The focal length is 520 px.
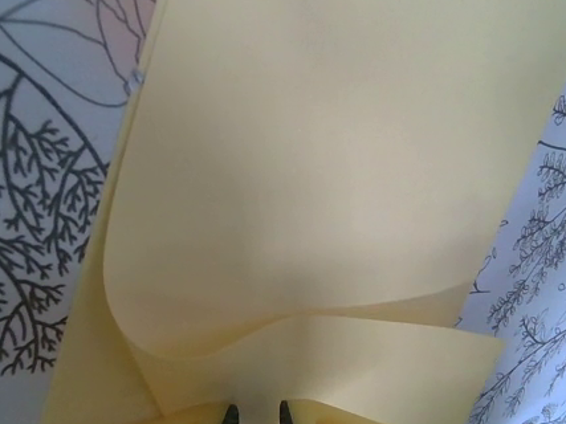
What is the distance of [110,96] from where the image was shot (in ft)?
0.20

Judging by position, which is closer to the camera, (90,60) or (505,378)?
(90,60)

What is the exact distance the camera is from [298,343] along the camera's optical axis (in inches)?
3.80

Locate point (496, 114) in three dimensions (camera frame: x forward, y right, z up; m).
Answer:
(0.114, 0.045, 0.021)

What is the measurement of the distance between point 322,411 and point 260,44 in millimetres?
57

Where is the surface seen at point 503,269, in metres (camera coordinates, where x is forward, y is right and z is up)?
(0.141, 0.058, -0.015)

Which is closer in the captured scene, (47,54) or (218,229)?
(47,54)

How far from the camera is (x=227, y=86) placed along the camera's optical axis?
70mm

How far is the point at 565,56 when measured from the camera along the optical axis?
0.405 ft

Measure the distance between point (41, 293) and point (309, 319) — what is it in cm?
5.0

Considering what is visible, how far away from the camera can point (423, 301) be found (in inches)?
4.77

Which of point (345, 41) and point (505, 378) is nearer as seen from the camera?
point (345, 41)

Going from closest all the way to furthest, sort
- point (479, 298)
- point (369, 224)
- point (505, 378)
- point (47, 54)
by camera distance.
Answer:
1. point (47, 54)
2. point (369, 224)
3. point (479, 298)
4. point (505, 378)

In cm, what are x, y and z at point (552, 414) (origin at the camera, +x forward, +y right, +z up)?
(21.6, 11.1, -8.4)

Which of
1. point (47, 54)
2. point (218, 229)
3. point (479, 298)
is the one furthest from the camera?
point (479, 298)

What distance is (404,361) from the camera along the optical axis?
124mm

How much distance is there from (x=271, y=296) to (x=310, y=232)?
0.01 m

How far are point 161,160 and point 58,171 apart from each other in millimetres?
13

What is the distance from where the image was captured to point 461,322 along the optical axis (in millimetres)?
137

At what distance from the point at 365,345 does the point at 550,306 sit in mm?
93

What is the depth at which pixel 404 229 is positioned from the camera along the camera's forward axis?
0.11m

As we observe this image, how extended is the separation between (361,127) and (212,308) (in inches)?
1.53

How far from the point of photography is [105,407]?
7.4 centimetres
